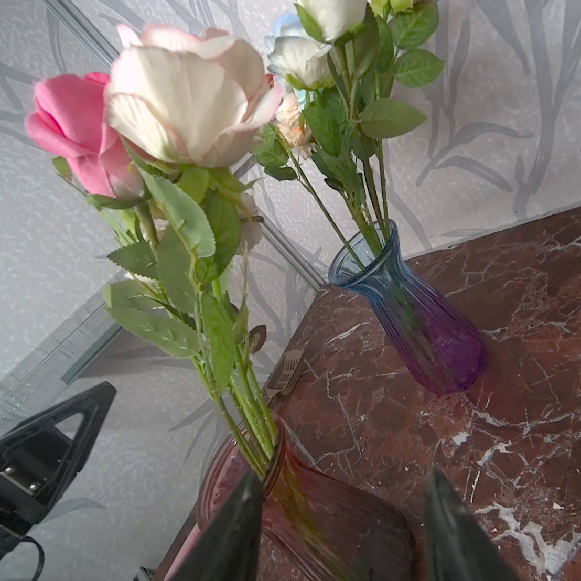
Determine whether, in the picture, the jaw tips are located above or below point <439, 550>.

above

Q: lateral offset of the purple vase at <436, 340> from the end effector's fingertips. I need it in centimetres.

right: 12.8

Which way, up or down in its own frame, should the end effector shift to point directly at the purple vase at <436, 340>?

down

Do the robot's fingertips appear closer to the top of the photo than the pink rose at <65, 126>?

no

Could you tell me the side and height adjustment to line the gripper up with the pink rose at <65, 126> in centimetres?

left: 12.3 and up: 7.5

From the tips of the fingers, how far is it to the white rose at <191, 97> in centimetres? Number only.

15.0

